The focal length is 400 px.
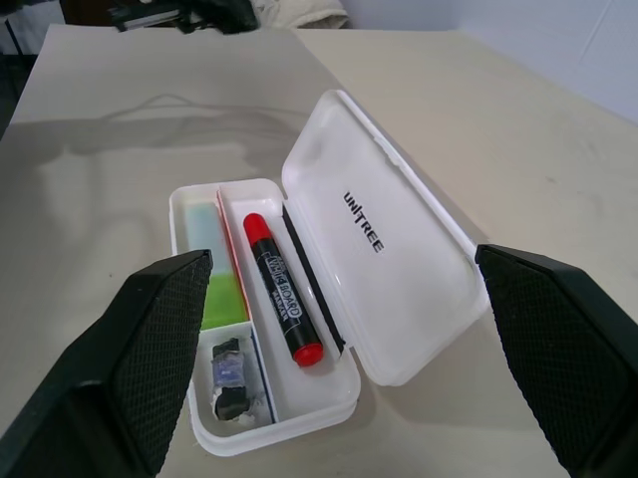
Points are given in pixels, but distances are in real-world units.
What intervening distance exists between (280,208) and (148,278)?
253mm

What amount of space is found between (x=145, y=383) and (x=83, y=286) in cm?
22.1

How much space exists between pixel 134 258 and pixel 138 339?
0.231 m

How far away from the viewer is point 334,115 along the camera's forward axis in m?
0.272

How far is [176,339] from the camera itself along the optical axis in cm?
7.7

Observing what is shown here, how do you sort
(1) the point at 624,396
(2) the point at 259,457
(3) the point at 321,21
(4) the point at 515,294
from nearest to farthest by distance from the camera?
(1) the point at 624,396
(4) the point at 515,294
(2) the point at 259,457
(3) the point at 321,21

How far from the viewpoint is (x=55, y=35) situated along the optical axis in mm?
534

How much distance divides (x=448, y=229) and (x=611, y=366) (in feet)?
0.420

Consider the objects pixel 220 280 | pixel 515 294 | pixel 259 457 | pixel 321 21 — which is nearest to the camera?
pixel 515 294

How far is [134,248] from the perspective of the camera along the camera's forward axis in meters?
0.278

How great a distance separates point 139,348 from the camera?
0.062 meters

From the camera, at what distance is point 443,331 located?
17.7 centimetres

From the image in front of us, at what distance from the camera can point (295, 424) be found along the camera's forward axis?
19.0 cm

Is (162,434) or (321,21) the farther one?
(321,21)

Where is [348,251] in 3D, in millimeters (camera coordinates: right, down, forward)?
(22, 8, 249)

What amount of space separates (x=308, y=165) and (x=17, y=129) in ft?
0.932

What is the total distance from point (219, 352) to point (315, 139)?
164 mm

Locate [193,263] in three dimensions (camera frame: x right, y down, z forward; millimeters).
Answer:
(-28, 6, 91)

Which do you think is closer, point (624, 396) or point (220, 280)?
point (624, 396)

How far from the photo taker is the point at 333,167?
0.275 m

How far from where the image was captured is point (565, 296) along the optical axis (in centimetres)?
6.9

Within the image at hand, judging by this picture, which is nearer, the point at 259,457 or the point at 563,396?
the point at 563,396

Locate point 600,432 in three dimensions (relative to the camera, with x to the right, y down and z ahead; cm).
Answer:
(4.4, 3.0, 6.0)
